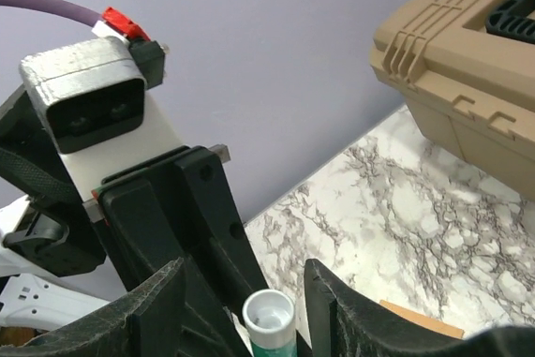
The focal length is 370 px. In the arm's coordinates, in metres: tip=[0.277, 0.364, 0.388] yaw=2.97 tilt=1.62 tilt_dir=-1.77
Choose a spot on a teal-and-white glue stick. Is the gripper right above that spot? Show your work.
Teal-and-white glue stick: at (269, 310)
Where the gripper would land: below the picture
Gap right in the picture ~ 0.004 m
Gap up in the picture ~ -0.016 m (measured in the arm's xy plane; from this camera angle, the point appears above the landing spot)
Picture right, in the arm's axes = (cos(yaw), sin(yaw)) = (cos(2.97), sin(2.97)) = (-0.985, 0.171)
Picture up, in the arm's axes = (-sin(yaw), cos(yaw)) = (-0.171, -0.985)
Move = gap right * picture right + gap up * picture up = 0.004 * (-0.985, 0.171) + (-0.016) * (-0.171, -0.985) = (-0.001, 0.016) m
Goal = tip + move = (0.277, 0.364) + (-0.001, 0.016) = (0.276, 0.380) m
Distance to move = sqrt((-0.001)**2 + 0.016**2) = 0.016 m
Lined up (within 0.02 m)? 0.016 < 0.02, so yes
